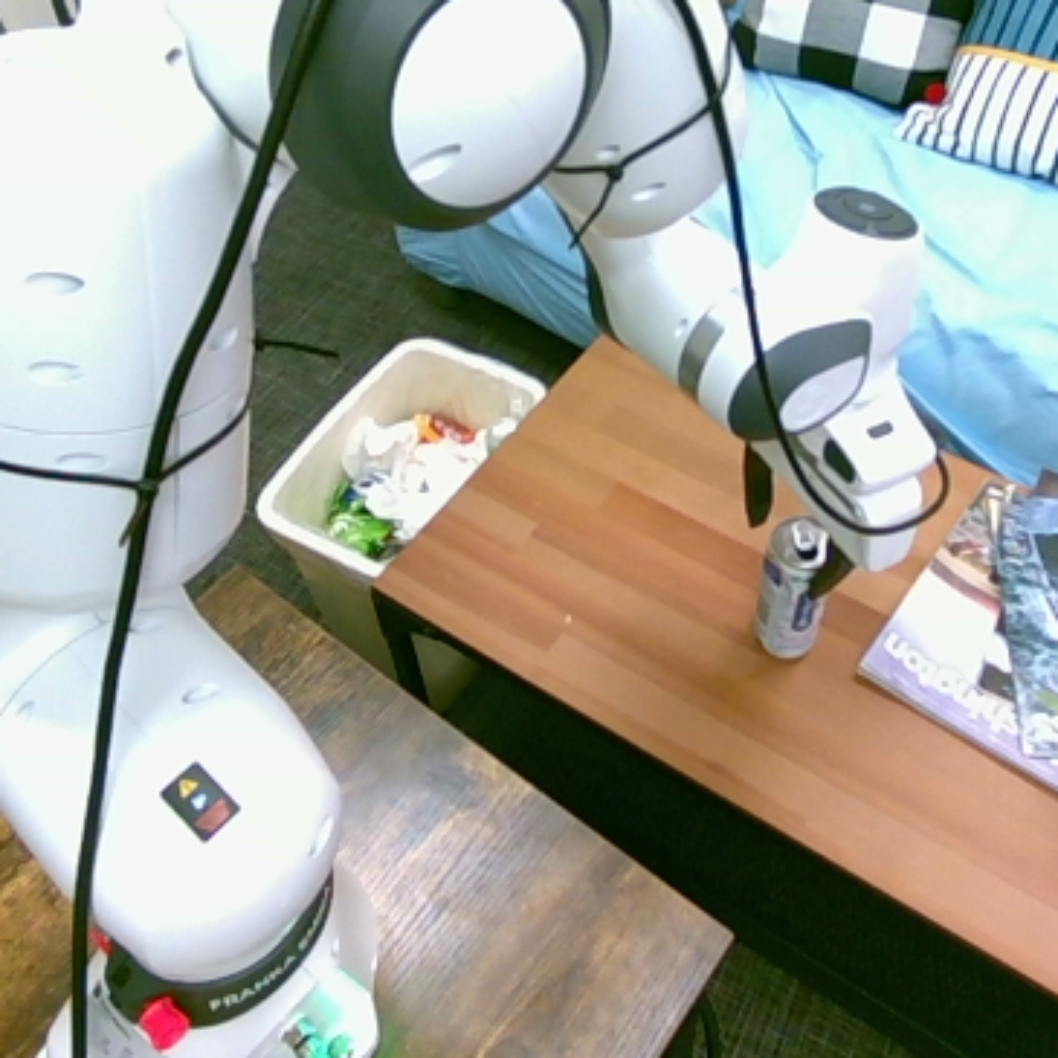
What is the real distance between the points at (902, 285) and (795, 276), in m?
0.075
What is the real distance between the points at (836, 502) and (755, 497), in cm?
13.7
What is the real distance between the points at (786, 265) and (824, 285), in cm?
2.7
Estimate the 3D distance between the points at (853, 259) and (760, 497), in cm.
30.7
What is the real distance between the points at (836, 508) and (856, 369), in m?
0.159
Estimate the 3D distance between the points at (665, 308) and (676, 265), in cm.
3.0
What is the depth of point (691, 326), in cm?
70.6
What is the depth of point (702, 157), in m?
0.501
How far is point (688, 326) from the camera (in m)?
0.707
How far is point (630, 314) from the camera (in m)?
0.739
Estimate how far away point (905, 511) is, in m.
0.791
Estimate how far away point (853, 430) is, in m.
0.778
